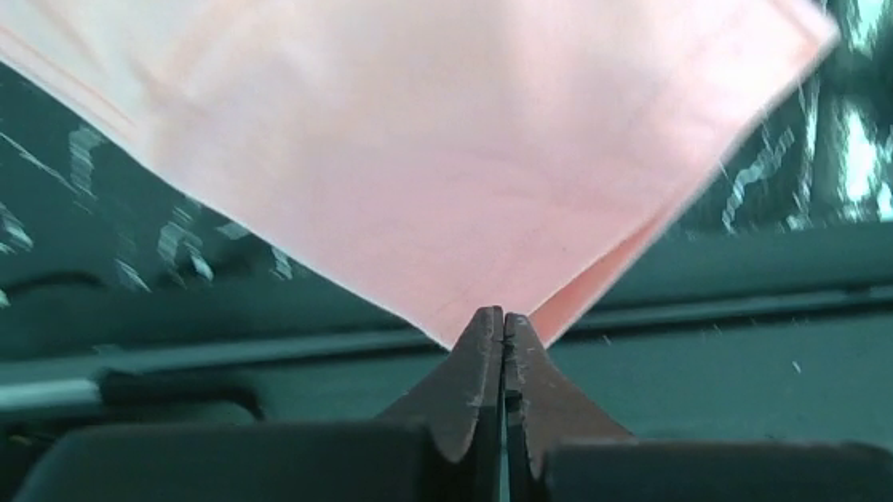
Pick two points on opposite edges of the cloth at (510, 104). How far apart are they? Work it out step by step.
Physical size ~ 25.6 cm
Edge pixels: (67, 104), (772, 104)
Apparent size = 772 - 67 = 705 px
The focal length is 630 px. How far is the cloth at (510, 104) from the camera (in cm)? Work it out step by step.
Distance from the camera = focal length * physical size / apparent size = 630 * 25.6 / 705 = 22.9 cm
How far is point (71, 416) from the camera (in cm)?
27.9
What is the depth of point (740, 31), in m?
0.215
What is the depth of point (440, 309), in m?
0.254
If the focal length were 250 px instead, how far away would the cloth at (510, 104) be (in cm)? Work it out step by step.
Distance from the camera = focal length * physical size / apparent size = 250 * 25.6 / 705 = 9.1 cm
